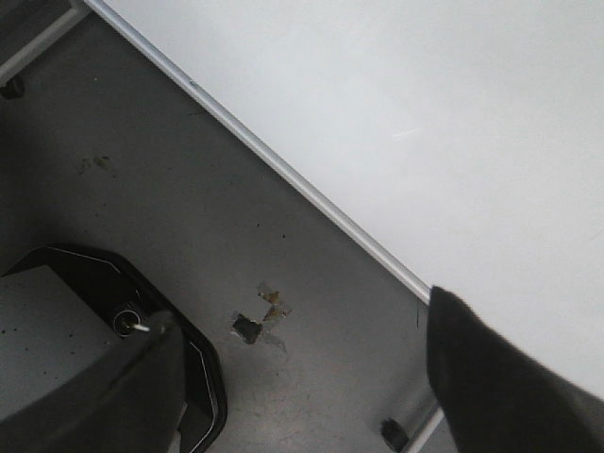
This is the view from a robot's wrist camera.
| camera-to-spot at 405,78 distance | 13.6 inches |
| Distance (the grey floor at pixel 188,209, the board-stand caster at pixel 395,435) | 27.1 inches |
| depth to the spot at 142,402 | 3.5 inches |
| closer one (the grey floor at pixel 188,209, the spot at 136,370) | the spot at 136,370 |
| lens-to-spot at 426,223 distance | 15.9 inches |
| distance camera to the board-stand caster at pixel 395,435 | 40.0 inches |
| the spot at 554,154 camera distance | 12.6 inches |
